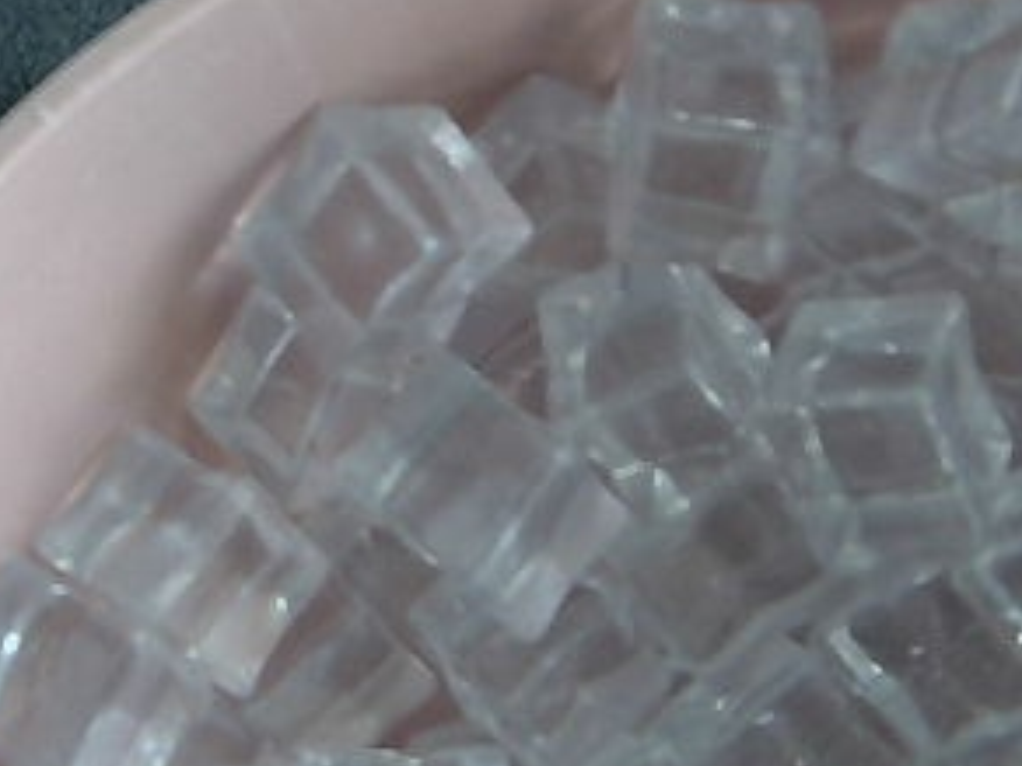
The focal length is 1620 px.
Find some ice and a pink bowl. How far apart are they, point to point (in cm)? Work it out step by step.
Ice: at (722, 113), depth ≈ 17.5 cm
Pink bowl: at (40, 306), depth ≈ 17.7 cm
Offset in the image plane ≈ 7.7 cm
Depth offset = 17.7 − 17.5 = 0.2 cm
Total distance = √(offset in the image plane² + depth offset²) = √(7.7² + 0.2²) = 7.7 cm
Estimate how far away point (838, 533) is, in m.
0.18
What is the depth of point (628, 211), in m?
0.18
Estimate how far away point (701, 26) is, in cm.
17.5
